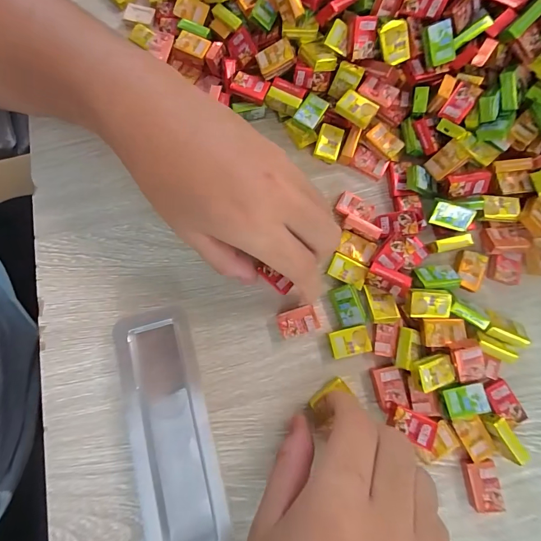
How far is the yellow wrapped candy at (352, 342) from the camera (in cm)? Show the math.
Edge pixels: (329, 347), (371, 338)
Actual span: about 2.8 cm
Span in pixels = sqrt((371 - 329)^2 + (347 - 338)^2) = 43 px
Focal length: about 340 px
Distance from the camera = focal length * actual span / span in pixels = 340 * 2.8 / 43 = 22.1 cm
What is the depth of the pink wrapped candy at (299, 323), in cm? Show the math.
Edge pixels: (277, 327), (319, 316)
Actual span: about 2.9 cm
Span in pixels = sqrt((319 - 277)^2 + (327 - 316)^2) = 43 px
Distance from the camera = focal length * actual span / span in pixels = 340 * 2.9 / 43 = 22.9 cm
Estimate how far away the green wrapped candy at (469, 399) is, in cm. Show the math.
Edge pixels: (445, 406), (487, 397)
Actual span: about 2.7 cm
Span in pixels = sqrt((487 - 445)^2 + (406 - 397)^2) = 43 px
Distance from the camera = focal length * actual span / span in pixels = 340 * 2.7 / 43 = 21.3 cm
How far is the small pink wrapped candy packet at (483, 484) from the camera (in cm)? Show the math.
Edge pixels: (479, 463), (488, 513)
Actual span: about 3.1 cm
Span in pixels = sqrt((488 - 479)^2 + (513 - 463)^2) = 51 px
Distance from the camera = focal length * actual span / span in pixels = 340 * 3.1 / 51 = 20.7 cm
